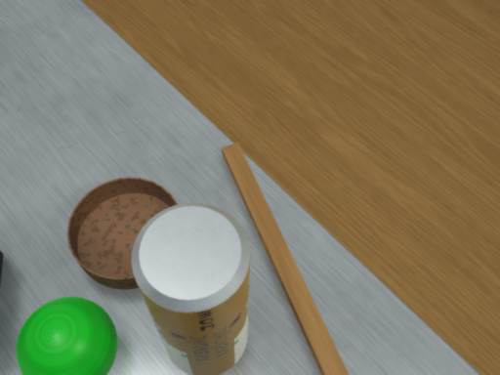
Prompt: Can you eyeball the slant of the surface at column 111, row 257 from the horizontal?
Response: Roughly 0°

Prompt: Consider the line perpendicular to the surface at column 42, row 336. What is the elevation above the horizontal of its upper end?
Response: Roughly 76°

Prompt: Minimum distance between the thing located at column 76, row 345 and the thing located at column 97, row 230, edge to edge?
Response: Roughly 0.8 inches

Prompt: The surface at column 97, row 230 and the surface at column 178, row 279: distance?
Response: Roughly 6.9 inches

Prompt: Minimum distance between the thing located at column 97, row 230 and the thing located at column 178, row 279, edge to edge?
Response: Roughly 0.9 inches

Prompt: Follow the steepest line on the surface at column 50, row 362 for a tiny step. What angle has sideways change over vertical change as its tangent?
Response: Roughly 55°

